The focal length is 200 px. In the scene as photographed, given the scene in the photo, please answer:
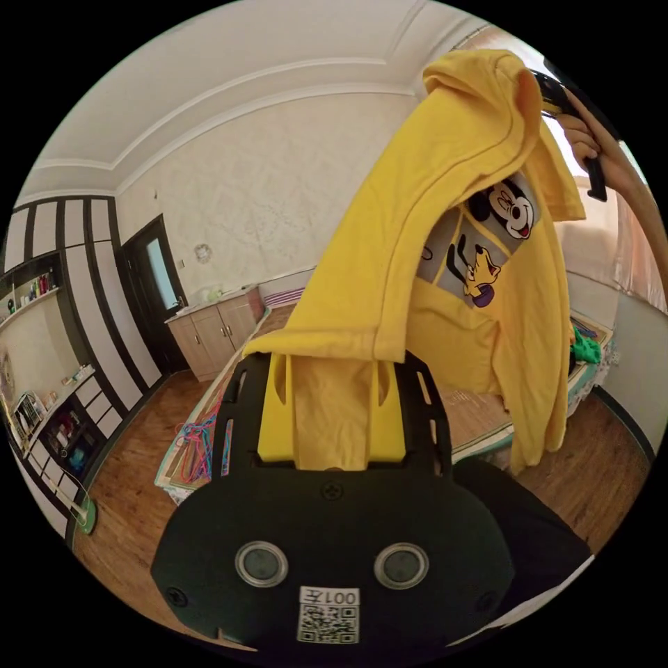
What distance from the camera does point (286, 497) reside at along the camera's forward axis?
44mm

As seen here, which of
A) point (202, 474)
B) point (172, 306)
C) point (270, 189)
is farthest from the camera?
point (172, 306)

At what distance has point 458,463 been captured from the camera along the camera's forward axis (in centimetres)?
35.2

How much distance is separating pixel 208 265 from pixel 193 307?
0.567 metres

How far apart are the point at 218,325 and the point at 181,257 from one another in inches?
45.96

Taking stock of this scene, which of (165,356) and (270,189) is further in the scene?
(165,356)

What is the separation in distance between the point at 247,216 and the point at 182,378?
8.527ft

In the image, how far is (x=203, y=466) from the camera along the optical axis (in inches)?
18.52

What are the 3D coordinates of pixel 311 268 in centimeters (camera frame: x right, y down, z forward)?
(-30.0, -81.3, 217.7)

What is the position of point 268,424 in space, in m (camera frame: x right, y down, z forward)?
(-0.027, 0.034, 0.070)

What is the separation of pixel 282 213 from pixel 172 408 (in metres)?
2.765

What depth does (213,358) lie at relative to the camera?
6.876 feet

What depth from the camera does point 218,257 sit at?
6.667 feet

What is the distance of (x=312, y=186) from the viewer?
179.1 centimetres

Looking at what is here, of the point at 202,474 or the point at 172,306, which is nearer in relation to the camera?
the point at 202,474

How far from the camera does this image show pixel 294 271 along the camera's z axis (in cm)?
220.8

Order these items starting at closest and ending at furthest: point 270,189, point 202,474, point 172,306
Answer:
point 202,474 < point 270,189 < point 172,306

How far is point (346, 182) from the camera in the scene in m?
1.801

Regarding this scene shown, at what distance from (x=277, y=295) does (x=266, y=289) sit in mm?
160

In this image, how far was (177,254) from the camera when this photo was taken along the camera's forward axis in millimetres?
1937

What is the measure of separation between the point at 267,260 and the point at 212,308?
83.9cm

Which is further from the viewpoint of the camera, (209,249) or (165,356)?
(165,356)

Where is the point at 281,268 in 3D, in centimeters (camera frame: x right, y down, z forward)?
(-66.0, -83.0, 218.0)
